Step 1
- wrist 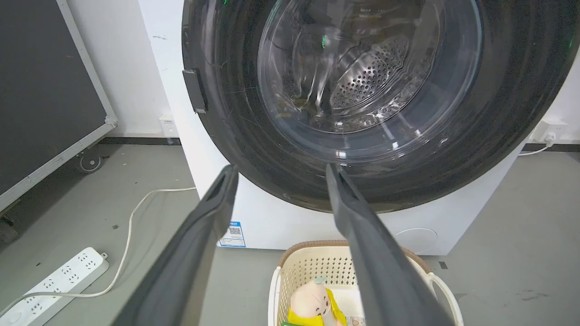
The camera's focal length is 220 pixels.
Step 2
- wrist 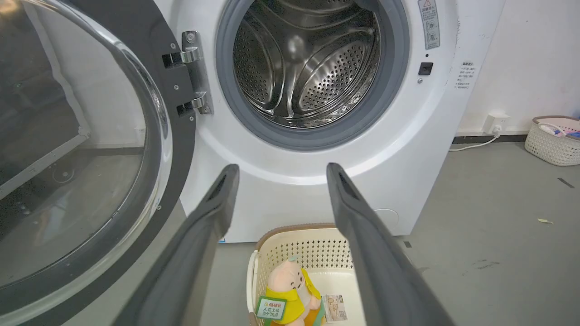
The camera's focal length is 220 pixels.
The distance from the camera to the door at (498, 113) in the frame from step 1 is 29.2 cm.
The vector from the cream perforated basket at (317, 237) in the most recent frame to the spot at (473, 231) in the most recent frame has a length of 52.7 cm.
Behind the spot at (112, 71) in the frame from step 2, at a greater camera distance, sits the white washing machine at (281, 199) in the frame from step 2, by 30.4 cm.
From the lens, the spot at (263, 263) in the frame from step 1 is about 58.1 cm away.
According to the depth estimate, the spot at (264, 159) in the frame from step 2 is 48.5 cm from the camera.
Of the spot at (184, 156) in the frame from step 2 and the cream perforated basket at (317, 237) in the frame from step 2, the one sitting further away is the cream perforated basket at (317, 237) in the frame from step 2.
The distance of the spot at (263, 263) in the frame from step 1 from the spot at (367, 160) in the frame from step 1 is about 39.2 cm.
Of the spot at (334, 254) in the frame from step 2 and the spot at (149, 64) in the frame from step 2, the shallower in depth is the spot at (149, 64) in the frame from step 2.
